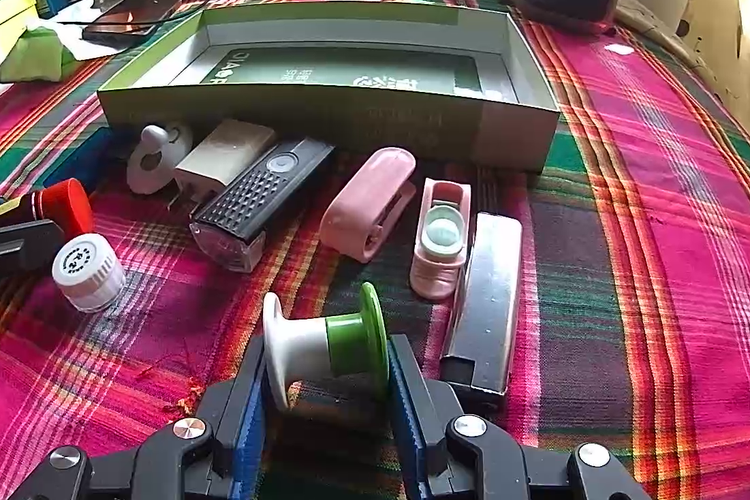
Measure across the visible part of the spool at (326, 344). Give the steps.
Actual size: about 3.0 cm
Opposite edges: (266, 352), (386, 338)
Apparent size = sqrt((386 - 266)^2 + (352 - 338)^2) = 121 px
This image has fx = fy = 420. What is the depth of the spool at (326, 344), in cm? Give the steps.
Depth = focal length * actual size / apparent size = 420 * 3.0 / 121 = 10.4 cm
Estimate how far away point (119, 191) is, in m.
0.195
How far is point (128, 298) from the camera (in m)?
0.149
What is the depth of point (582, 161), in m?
0.189
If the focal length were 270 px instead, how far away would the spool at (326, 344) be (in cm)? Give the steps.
Depth = focal length * actual size / apparent size = 270 * 3.0 / 121 = 6.7 cm
